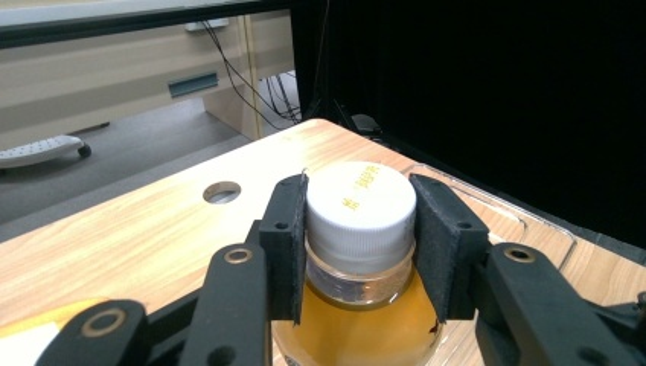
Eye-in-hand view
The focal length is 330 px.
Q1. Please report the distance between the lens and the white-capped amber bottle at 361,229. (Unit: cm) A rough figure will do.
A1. 8 cm

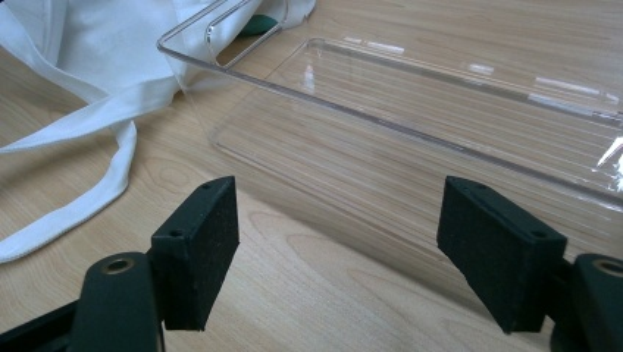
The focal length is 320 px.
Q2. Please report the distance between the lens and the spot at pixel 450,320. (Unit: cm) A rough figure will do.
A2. 15 cm

